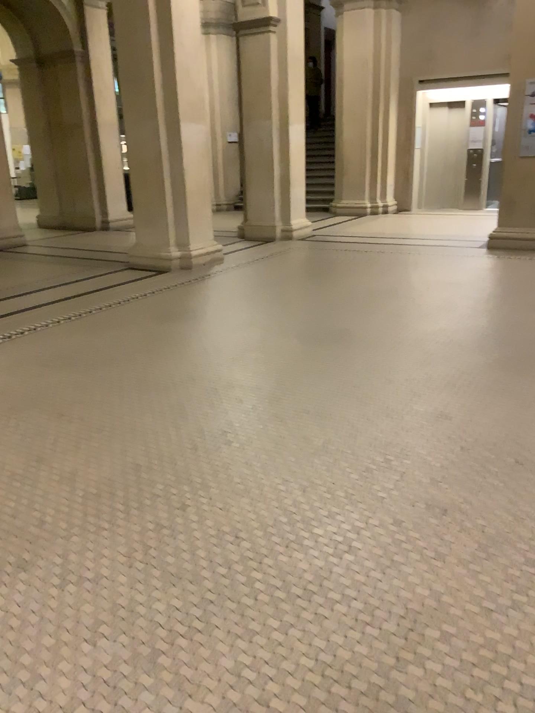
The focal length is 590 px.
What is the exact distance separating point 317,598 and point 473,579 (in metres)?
0.53

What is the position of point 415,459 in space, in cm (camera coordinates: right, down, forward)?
(68, 51, 273)

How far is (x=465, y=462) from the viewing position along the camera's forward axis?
2.68m

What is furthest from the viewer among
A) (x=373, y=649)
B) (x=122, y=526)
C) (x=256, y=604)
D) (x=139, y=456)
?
(x=139, y=456)

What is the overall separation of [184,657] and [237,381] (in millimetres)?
2135

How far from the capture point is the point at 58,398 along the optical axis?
3574mm

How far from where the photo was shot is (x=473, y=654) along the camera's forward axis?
1.68m

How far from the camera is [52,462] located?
111 inches

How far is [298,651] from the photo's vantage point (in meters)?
1.71

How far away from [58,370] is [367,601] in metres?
2.83

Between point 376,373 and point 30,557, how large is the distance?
7.62 ft

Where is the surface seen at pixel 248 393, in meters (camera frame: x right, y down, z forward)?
(-0.11, 0.26, 3.56)

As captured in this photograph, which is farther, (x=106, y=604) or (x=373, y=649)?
(x=106, y=604)

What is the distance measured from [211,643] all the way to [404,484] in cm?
112

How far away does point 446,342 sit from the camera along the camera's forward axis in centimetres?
428

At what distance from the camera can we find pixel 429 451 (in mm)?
2797

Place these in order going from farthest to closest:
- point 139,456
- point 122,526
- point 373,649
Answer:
point 139,456, point 122,526, point 373,649

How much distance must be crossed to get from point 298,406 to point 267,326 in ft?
5.26

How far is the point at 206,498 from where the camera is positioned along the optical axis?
249 centimetres

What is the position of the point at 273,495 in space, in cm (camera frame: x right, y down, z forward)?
(3, 62, 249)

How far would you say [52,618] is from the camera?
1869mm
